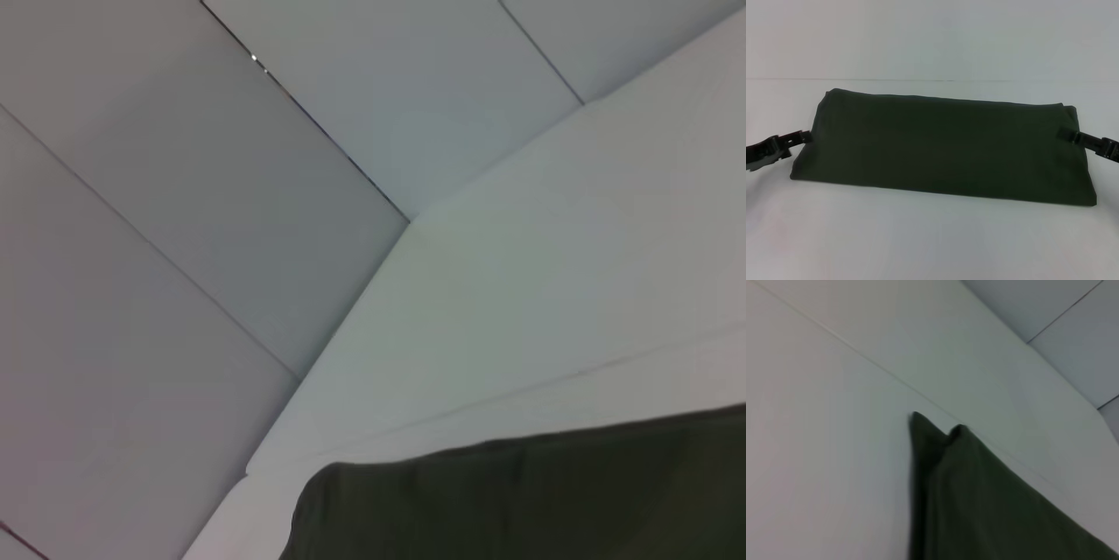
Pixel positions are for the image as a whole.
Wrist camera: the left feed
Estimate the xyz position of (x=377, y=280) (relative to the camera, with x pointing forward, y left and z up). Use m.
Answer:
(1.170, 0.004, 0.005)

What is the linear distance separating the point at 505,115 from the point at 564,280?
492mm

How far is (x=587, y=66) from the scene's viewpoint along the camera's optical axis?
96.2cm

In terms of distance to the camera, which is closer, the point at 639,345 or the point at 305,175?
the point at 639,345

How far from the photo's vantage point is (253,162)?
1131 millimetres

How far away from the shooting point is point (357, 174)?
1.25 metres

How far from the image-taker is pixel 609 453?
413 millimetres

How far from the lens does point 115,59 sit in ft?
3.41

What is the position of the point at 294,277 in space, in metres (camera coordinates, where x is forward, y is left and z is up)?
(1.112, 0.134, 0.009)

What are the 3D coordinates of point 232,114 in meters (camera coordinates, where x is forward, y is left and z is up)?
(1.135, 0.235, 0.270)

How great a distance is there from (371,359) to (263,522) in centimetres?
23.6

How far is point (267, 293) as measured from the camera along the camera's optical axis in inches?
42.26

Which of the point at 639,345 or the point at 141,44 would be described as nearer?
the point at 639,345

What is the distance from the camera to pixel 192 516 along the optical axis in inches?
35.60

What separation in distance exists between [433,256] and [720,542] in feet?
2.38

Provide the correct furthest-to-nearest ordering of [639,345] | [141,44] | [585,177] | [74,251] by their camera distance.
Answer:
[141,44]
[74,251]
[585,177]
[639,345]

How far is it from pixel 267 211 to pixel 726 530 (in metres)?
0.90

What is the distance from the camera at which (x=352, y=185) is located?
1.24m

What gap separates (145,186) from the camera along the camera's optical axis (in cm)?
100.7

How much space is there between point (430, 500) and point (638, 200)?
33.3cm

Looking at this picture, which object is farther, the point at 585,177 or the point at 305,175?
the point at 305,175

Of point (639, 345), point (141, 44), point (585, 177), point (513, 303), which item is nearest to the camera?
point (639, 345)

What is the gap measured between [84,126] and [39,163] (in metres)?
0.09
